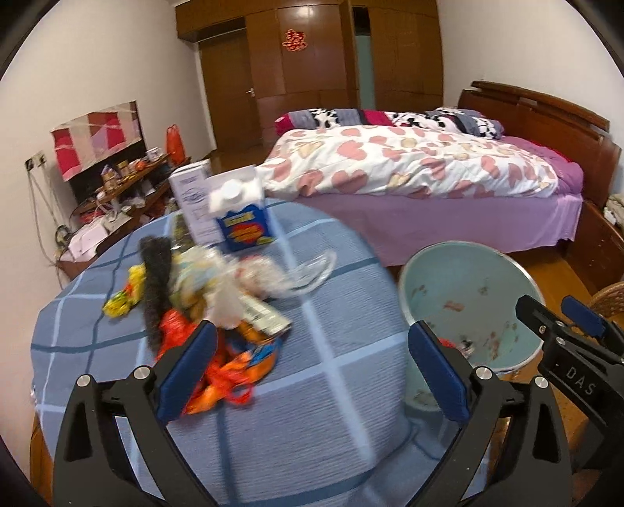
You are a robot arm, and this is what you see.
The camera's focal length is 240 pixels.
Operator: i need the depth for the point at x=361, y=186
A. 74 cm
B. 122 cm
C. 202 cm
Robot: A
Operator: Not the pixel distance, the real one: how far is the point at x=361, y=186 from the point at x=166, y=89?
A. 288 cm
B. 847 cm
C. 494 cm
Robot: A
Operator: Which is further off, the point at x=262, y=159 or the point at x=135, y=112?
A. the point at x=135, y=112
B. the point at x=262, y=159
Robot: B
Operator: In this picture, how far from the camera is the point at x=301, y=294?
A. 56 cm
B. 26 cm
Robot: B
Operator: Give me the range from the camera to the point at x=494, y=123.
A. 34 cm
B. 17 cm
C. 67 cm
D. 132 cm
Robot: D
